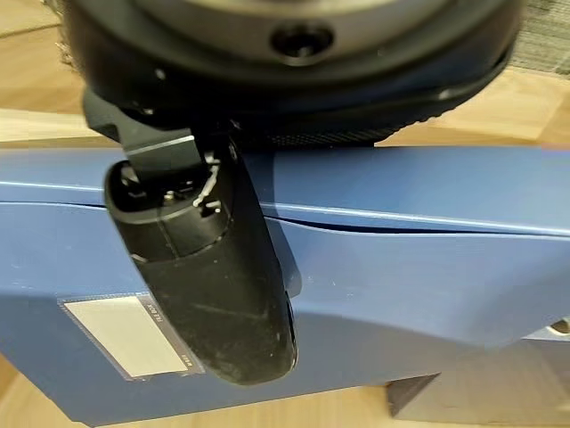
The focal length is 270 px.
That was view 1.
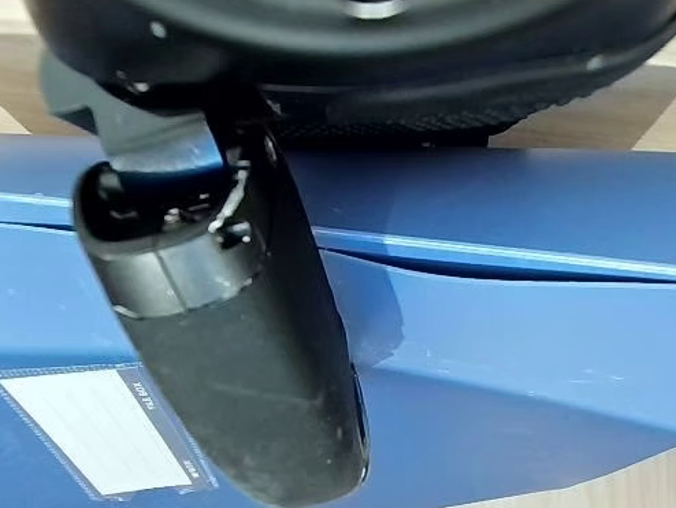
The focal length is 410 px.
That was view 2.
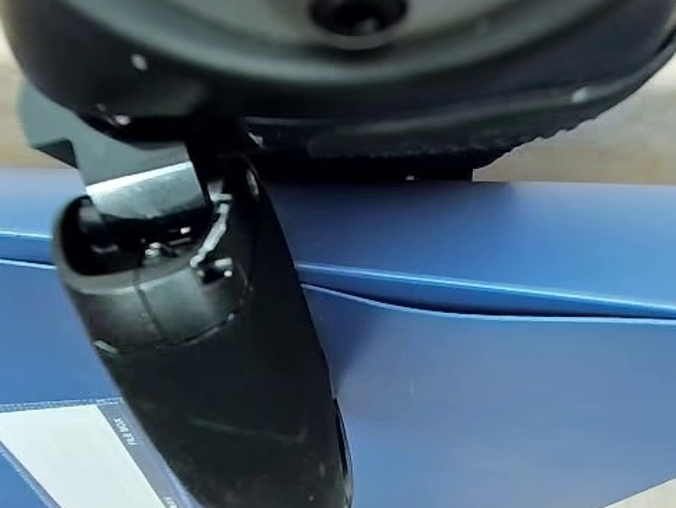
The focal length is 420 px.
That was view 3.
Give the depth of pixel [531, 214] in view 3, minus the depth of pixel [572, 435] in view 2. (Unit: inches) -1.2 inches
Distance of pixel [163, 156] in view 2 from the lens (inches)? 2.5 inches
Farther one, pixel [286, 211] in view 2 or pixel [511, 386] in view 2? Pixel [511, 386] in view 2
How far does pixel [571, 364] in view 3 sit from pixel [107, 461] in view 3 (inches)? 5.2 inches
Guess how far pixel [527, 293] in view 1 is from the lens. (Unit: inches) 3.9 inches
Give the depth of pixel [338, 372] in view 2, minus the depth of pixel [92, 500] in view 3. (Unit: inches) -1.9 inches
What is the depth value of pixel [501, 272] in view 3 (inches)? 3.4 inches
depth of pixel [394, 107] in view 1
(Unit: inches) 2.3 inches
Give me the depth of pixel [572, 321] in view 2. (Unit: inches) 3.8 inches
